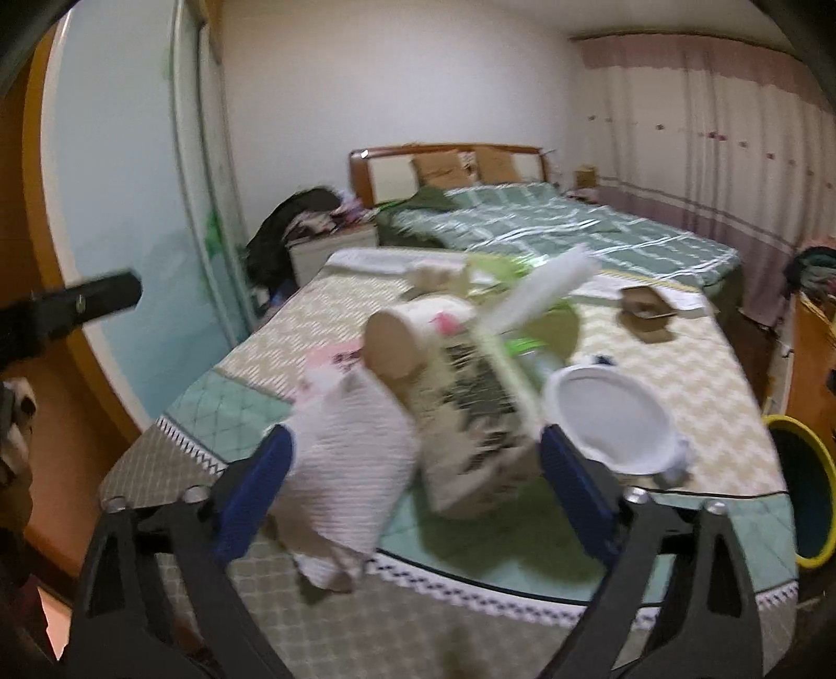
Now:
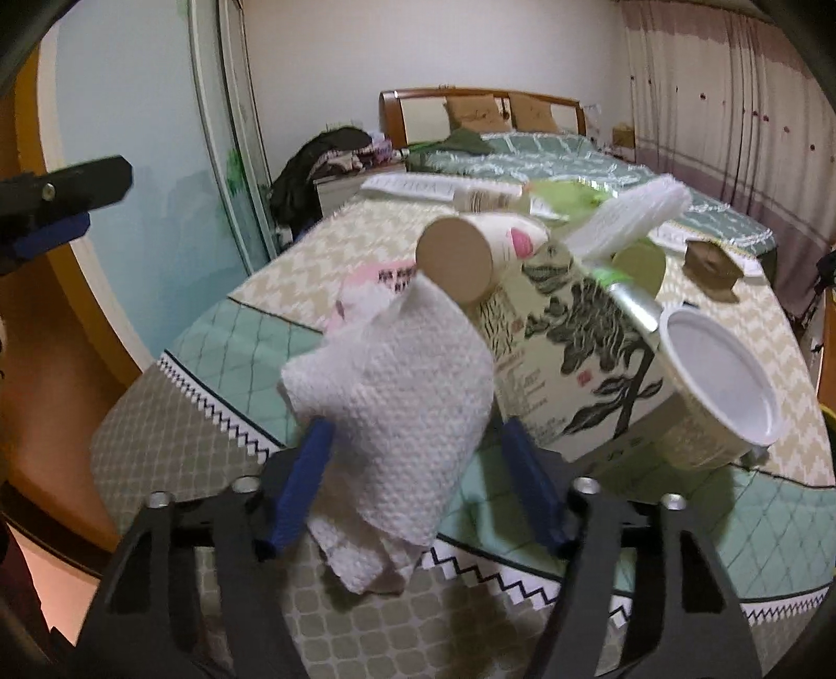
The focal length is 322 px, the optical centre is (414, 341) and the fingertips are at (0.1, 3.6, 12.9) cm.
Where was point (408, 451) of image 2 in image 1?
[349, 487]
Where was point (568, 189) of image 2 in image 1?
[498, 264]
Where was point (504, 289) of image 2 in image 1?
[429, 365]
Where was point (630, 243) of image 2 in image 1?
[546, 311]
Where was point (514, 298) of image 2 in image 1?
[436, 372]
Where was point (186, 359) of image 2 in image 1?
[183, 421]
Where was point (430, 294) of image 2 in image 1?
[362, 379]
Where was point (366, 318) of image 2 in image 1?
[321, 395]
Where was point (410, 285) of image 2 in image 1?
[352, 370]
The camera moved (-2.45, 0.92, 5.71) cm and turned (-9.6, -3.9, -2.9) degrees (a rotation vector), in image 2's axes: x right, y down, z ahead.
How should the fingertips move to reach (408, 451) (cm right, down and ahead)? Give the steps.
Match in image 1: (349, 487)
Lens distortion: too large to triangulate
Depth: about 11.2 cm
Right of the camera: about -0.2 cm
Down from the camera: about 4.0 cm
From the fingertips = (right, down, depth) - fingertips = (-0.2, 4.0, 11.2) - (0.1, 3.6, 12.9) = (-0.3, 0.4, -1.7) cm
Is that point where the fingertips would close? yes
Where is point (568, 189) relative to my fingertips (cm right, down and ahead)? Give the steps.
Match in image 1: (498, 264)
Lens distortion: too large to triangulate
Depth: about 25.4 cm
Right of the camera: about 14.5 cm
Down from the camera: about -14.3 cm
From the fingertips = (right, down, depth) - fingertips = (14.5, -14.3, 25.4) - (0.1, 3.6, 12.9) = (14.4, -17.9, 12.5) cm
Is that point where the fingertips would close? no
